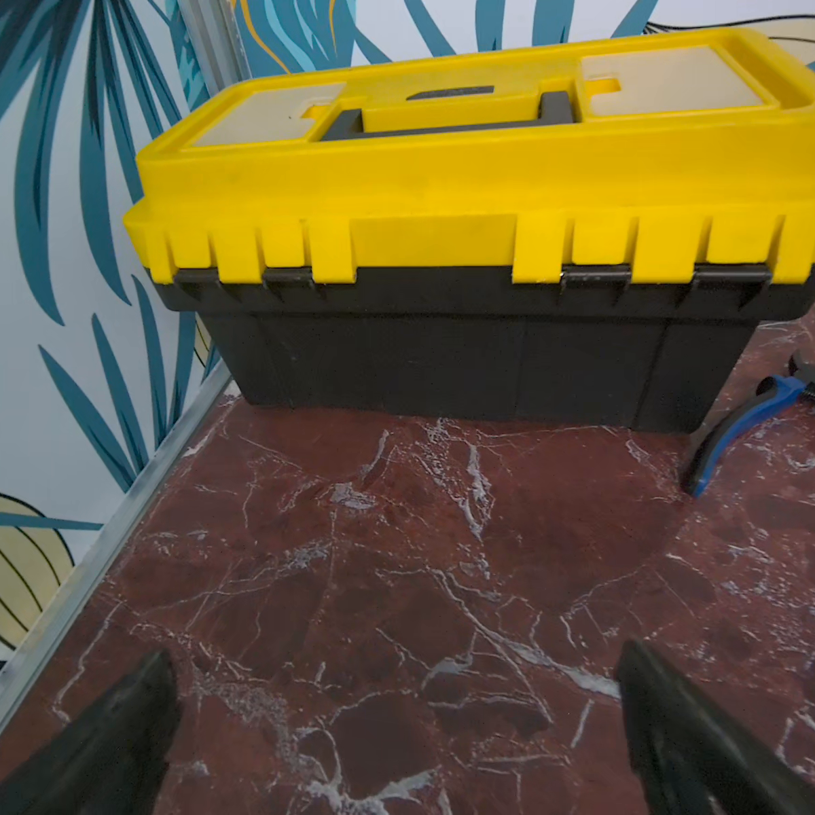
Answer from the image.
In the wrist view, the vertical jog that puts the tool tip in line with the storage box near x=509, y=233 is 6.0 centimetres up.
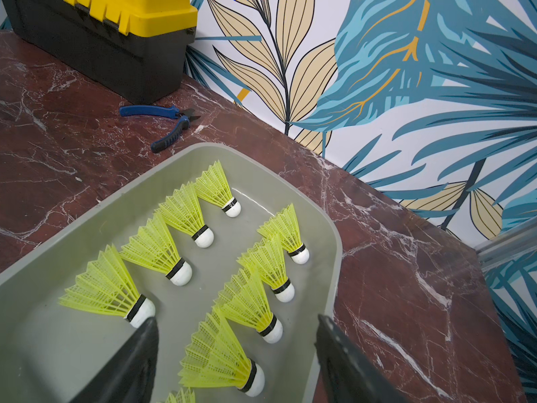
In the wrist view, the vertical jog that puts the tool tip in line with the grey tray near x=21, y=349 is 10.8 centimetres down.
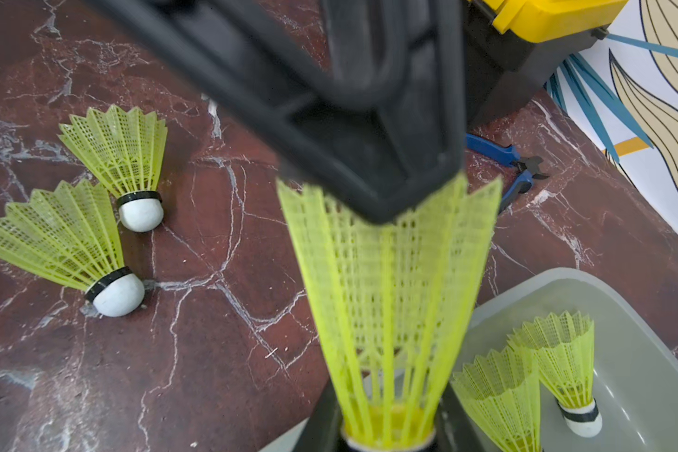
In the wrist view, the vertical jog that puts the tool tip in line with the grey tray near x=663, y=423 is 16.2 centimetres down.
